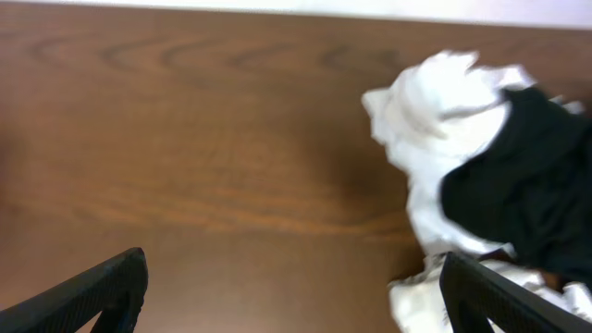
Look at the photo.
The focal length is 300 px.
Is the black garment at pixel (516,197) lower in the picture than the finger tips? No
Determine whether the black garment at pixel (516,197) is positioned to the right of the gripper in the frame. Yes
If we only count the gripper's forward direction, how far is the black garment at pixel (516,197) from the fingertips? 196 millimetres
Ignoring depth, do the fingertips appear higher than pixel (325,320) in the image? Yes
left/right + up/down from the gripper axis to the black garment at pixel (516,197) Right by 230 millimetres, then down by 87 millimetres
